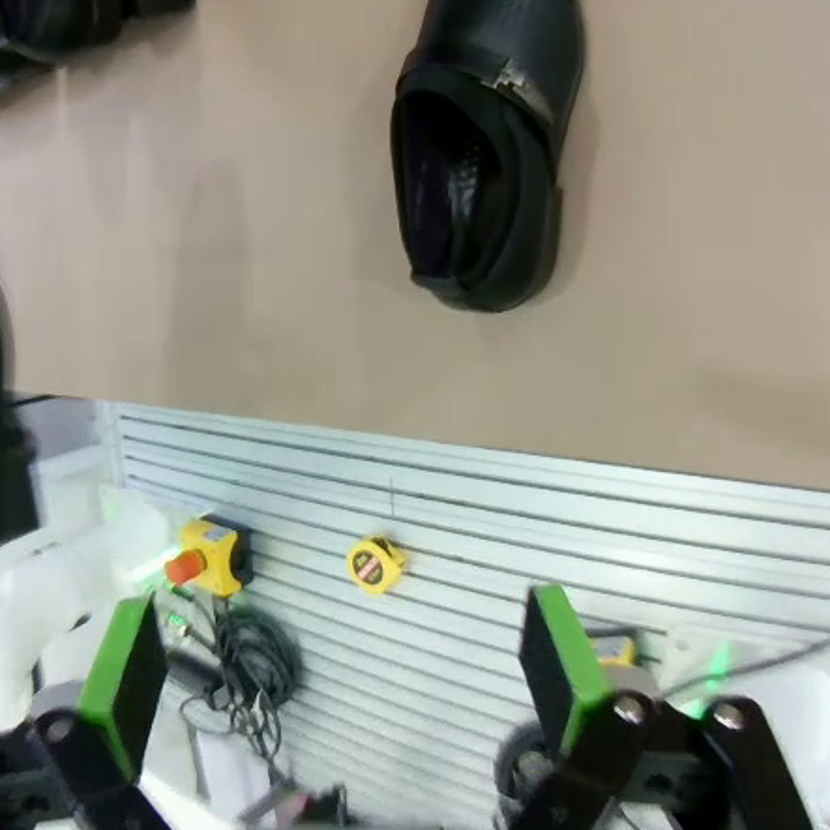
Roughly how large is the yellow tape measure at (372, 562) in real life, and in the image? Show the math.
Actual span ≈ 5.8 cm
Opposite edges: (355, 545), (394, 583)
Span in pixels = √((394 − 355)² + (583 − 545)²) = 54 px
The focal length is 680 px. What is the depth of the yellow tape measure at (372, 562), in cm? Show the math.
Depth = focal length × actual span / span in pixels = 680 × 5.8 / 54 = 73.0 cm
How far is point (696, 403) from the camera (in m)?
0.364
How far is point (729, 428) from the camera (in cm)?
35.5
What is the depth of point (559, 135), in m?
0.336
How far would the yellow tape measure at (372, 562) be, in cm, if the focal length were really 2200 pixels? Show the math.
Depth = focal length × actual span / span in pixels = 2200 × 5.8 / 54 = 236.3 cm
